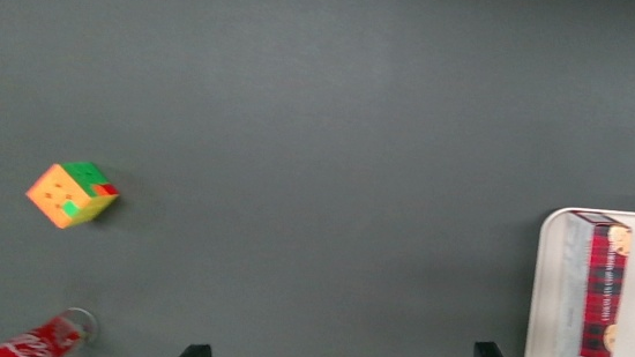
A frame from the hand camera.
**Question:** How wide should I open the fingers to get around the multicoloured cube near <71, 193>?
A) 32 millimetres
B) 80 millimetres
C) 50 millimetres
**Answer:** B

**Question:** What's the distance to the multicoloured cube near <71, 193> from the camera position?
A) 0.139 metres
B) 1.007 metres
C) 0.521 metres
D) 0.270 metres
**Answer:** C

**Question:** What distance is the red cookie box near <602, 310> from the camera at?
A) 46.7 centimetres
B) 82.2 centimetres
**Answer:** A

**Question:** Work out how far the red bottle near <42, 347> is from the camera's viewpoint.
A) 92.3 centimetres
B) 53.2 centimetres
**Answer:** B

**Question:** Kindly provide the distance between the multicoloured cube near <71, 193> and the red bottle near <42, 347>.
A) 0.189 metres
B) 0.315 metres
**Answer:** A

